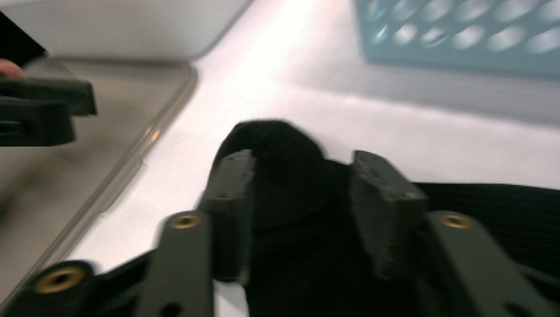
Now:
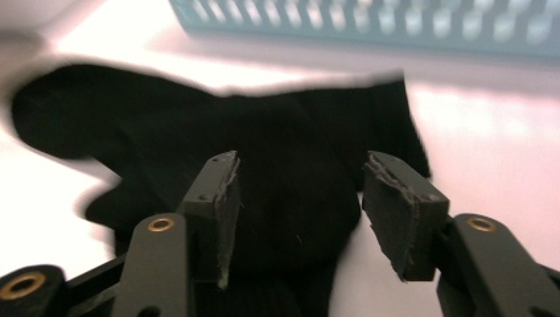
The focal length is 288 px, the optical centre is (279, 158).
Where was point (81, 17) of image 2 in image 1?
[231, 43]
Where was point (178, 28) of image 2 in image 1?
[355, 58]
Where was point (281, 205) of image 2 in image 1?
moved
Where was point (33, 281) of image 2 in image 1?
on the gripper
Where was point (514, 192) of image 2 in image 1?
out of view
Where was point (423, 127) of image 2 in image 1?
out of view
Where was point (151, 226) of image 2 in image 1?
on the gripper
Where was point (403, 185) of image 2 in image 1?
on the gripper
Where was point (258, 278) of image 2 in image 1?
moved
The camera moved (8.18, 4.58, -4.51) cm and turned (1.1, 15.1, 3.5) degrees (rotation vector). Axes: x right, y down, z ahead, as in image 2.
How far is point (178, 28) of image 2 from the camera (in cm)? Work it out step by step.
Same point in image 1: (355, 58)
Lens distortion: small
With the camera's turn undone = (355, 58) rotated by (-1.1, -15.1, -3.5) degrees = (271, 65)
Parallax in x = 271 - 178 = 93 px
Pixels from centre = 271 - 279 = -8 px
Depth = (focal length · move right - pixels from centre · move ahead) / parallax = (288 · 8.18 - (-8) · (-4.51)) / 93 = (2355.84 - 36.08) / 93 = 2319.76 / 93 = 24.9 cm
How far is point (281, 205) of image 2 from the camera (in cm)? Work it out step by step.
Same point in image 1: it moved, so can't triangulate
Estimated depth ≈ 11.9 cm
